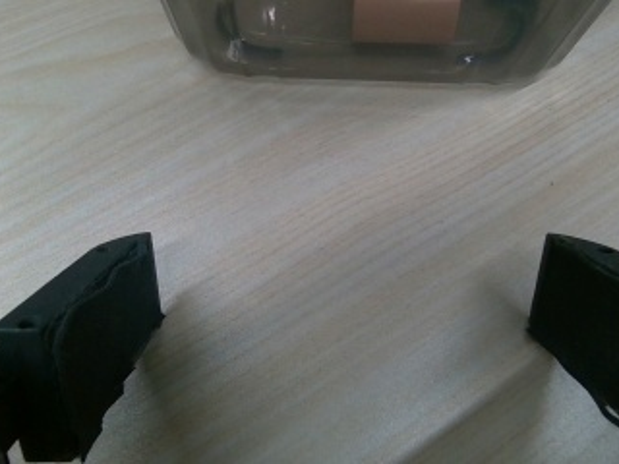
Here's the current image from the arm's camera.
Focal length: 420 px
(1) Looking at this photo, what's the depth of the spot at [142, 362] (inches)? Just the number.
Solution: 3.9
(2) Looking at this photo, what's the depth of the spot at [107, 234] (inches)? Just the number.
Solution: 4.5
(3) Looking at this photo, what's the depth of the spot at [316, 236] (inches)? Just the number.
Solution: 4.4
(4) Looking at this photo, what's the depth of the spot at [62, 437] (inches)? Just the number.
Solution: 2.4
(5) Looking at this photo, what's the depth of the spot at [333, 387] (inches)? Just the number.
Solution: 3.8
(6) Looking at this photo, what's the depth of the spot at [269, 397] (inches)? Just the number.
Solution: 3.7
